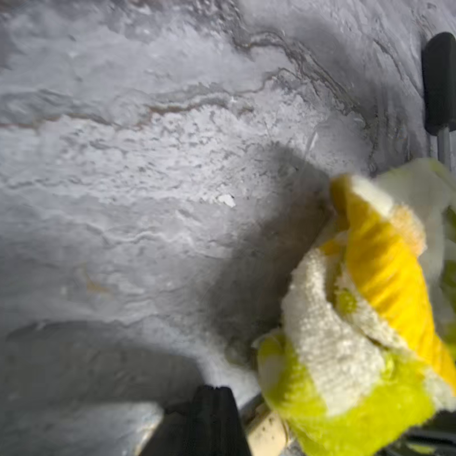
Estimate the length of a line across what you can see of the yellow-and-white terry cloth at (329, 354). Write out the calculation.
Actual span ~ 5.4 cm
Opposite edges: (258, 372), (434, 329)
Span in pixels = sqrt((434 - 258)**2 + (372 - 329)**2) = 181 px
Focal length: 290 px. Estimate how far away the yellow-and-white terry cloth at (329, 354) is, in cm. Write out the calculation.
Distance = focal length * actual span / span in pixels = 290 * 5.4 / 181 = 8.7 cm
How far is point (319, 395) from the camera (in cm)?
7.9
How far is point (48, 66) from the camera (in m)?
0.077
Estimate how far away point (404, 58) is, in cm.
19.3
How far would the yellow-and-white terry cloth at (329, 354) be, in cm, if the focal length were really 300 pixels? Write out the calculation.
Distance = focal length * actual span / span in pixels = 300 * 5.4 / 181 = 9.0 cm
